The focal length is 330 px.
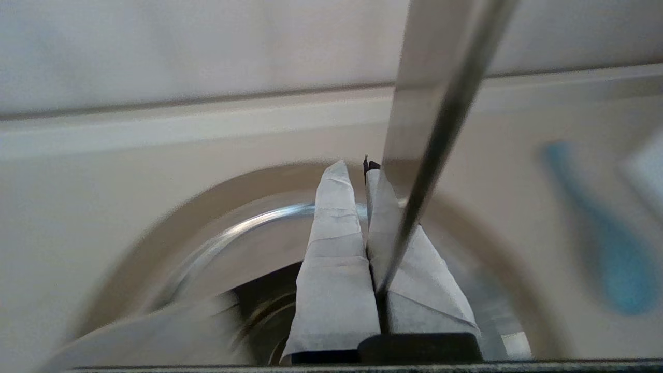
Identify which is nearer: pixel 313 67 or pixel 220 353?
pixel 220 353

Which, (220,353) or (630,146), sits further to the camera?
(630,146)

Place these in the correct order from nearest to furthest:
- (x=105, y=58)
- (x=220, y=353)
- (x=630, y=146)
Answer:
(x=220, y=353)
(x=105, y=58)
(x=630, y=146)

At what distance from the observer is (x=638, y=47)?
320 millimetres

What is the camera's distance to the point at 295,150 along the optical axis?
290 millimetres

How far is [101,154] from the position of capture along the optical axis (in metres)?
0.28

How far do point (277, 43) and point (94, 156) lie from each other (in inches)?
7.16

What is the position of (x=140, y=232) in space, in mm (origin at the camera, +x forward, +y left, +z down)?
(245, 143, 33)

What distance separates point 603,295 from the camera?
234 mm

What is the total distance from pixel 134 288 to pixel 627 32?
461mm

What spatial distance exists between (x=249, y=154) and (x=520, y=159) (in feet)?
0.79

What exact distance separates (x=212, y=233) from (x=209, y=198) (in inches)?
1.29

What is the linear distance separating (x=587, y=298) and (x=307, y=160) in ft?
0.76

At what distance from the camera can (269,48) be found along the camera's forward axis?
0.26m

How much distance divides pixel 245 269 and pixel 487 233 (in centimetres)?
18.2

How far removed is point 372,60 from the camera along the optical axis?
0.28 meters

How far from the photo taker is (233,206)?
254 mm

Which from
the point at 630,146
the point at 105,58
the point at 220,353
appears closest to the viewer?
the point at 220,353

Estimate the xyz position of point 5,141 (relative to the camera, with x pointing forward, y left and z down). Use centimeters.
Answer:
(26.3, 26.2, -3.6)

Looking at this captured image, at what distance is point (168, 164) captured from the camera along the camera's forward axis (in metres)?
0.28

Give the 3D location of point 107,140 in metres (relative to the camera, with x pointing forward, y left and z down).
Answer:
(0.277, 0.189, -0.039)

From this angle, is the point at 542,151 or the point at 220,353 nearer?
the point at 220,353

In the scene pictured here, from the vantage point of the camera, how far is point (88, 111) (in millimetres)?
277
